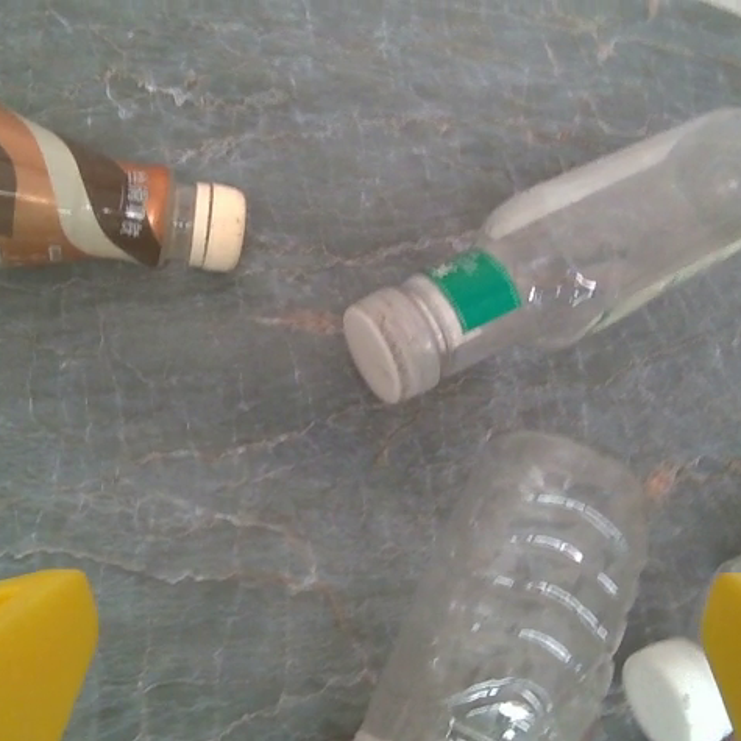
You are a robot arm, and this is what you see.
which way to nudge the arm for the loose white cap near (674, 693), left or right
Right
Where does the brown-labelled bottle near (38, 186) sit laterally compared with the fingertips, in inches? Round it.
Left 5 in
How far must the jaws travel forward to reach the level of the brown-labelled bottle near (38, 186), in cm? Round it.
Roughly 13 cm
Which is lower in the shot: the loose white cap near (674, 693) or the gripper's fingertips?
The loose white cap near (674, 693)
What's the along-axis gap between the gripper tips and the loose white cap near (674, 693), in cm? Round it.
Roughly 6 cm
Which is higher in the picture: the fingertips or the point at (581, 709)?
The fingertips
